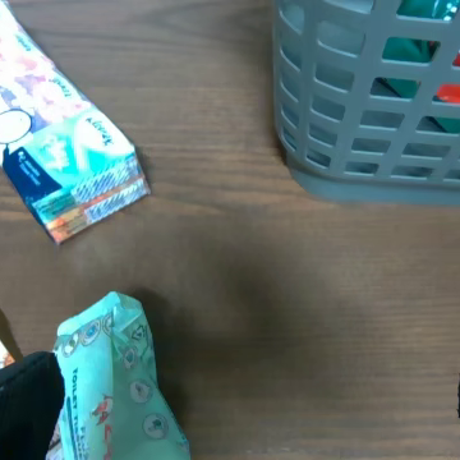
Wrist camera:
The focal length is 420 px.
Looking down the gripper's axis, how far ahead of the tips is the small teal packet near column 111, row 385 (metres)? 0.069 metres
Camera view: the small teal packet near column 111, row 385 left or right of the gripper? left
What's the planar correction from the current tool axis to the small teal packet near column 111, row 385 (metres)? 0.068 metres left, 0.076 metres down
